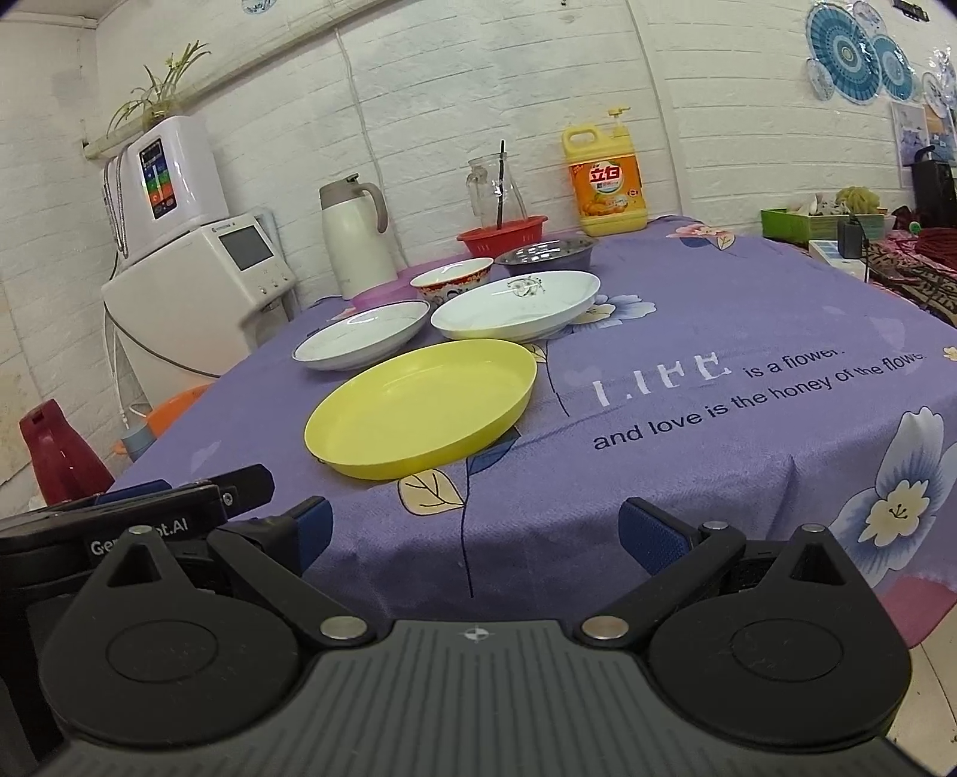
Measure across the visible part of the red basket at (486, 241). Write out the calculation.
True span ≈ 14.7 cm
Edges: (467, 247), (542, 230)
Span in pixels = √((542 - 467)² + (247 - 230)²) = 77 px
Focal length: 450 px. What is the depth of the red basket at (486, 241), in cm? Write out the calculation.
Depth = focal length · true span / span in pixels = 450 · 14.7 / 77 = 85.9 cm
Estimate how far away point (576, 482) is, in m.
0.22
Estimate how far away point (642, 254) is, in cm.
60.5
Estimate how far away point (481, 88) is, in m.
0.82
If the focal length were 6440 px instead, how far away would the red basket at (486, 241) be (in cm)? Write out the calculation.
Depth = focal length · true span / span in pixels = 6440 · 14.7 / 77 = 1229.5 cm
